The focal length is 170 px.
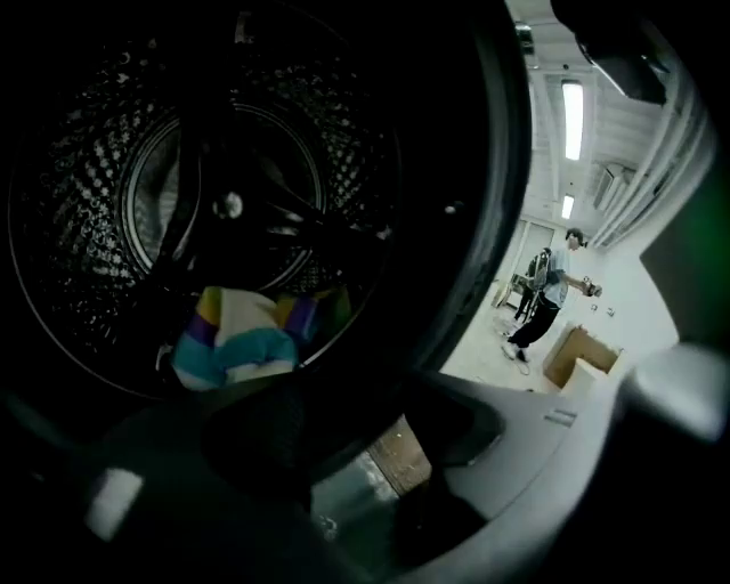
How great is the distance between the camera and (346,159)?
1.039 feet

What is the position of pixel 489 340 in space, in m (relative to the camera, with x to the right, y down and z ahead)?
(1.618, 0.640, 1.841)

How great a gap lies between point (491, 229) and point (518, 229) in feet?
0.219

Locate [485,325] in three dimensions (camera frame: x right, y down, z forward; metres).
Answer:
(1.860, 0.538, 2.247)

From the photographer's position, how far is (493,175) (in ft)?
0.286

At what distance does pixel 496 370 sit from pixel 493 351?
1.184 ft

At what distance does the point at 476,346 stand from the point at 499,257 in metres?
1.966

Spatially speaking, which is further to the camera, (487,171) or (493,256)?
(493,256)

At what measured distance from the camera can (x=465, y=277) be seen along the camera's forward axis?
0.417 ft

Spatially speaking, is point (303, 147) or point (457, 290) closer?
point (457, 290)

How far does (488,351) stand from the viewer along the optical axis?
157.9 centimetres

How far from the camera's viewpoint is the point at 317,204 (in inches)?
17.70

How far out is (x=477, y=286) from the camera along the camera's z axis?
16.1 cm

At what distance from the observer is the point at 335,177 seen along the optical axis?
0.371 meters

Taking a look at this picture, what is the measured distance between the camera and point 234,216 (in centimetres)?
35.2

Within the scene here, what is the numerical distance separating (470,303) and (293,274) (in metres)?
0.466

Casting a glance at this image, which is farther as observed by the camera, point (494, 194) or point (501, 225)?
point (501, 225)
